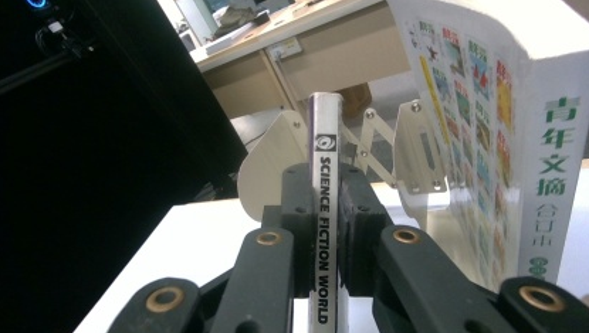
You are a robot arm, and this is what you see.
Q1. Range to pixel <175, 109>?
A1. around 1.54 m

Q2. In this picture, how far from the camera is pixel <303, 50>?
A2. around 1.54 m

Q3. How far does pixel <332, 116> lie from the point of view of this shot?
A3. around 0.09 m

